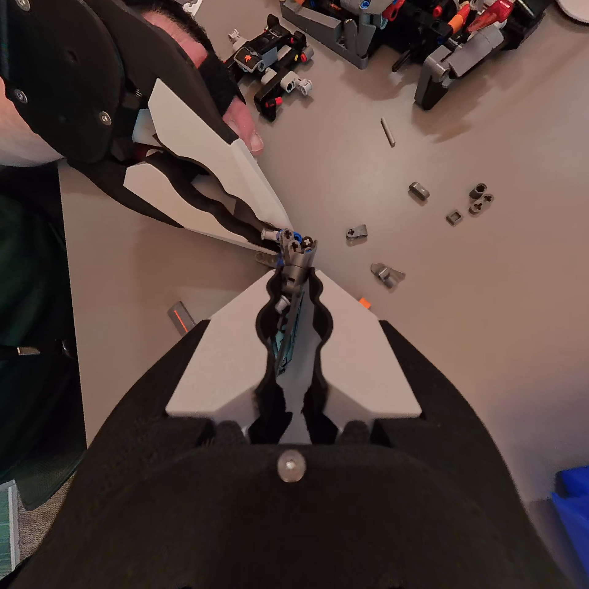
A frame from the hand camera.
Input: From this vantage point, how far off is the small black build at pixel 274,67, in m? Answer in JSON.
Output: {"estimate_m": 0.211}
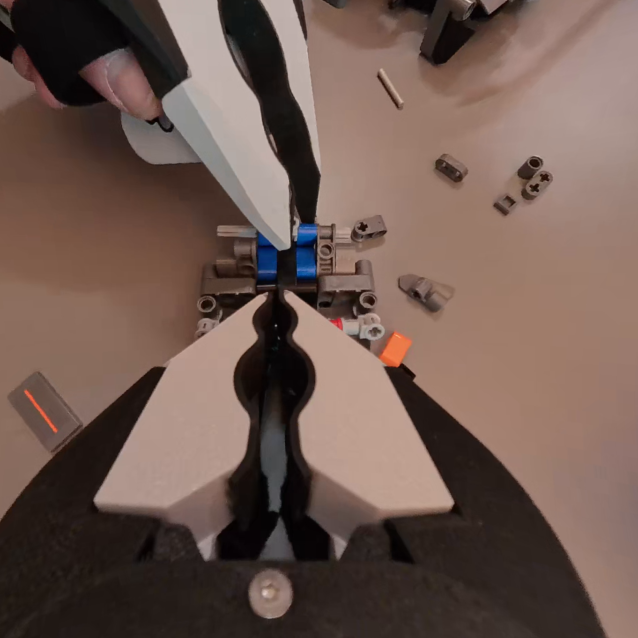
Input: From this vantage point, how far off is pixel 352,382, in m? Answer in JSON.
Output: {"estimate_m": 0.092}
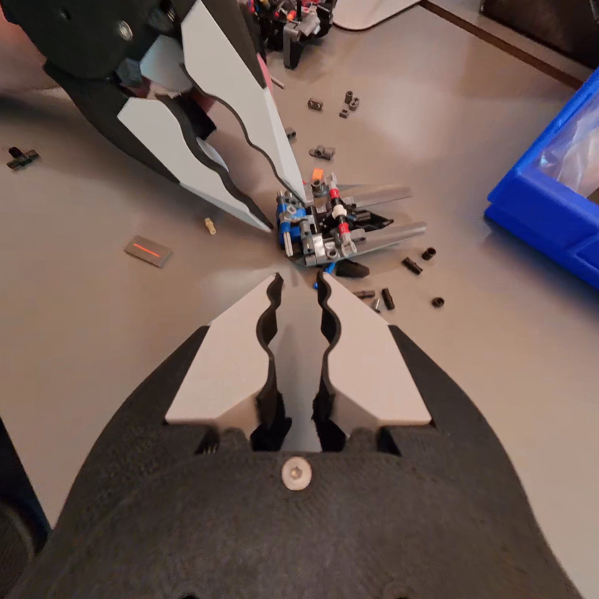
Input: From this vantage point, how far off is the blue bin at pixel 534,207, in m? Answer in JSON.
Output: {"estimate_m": 0.168}
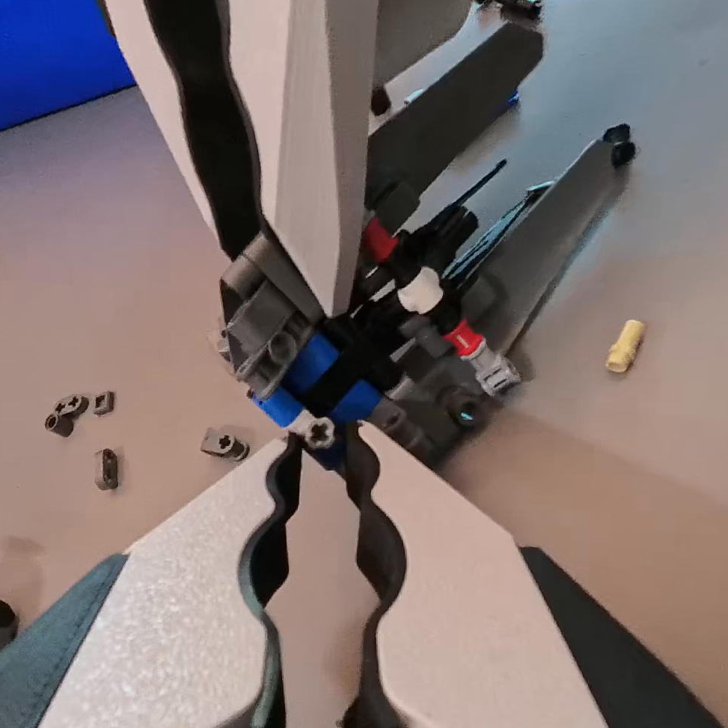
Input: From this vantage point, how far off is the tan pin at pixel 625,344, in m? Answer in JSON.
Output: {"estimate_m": 0.154}
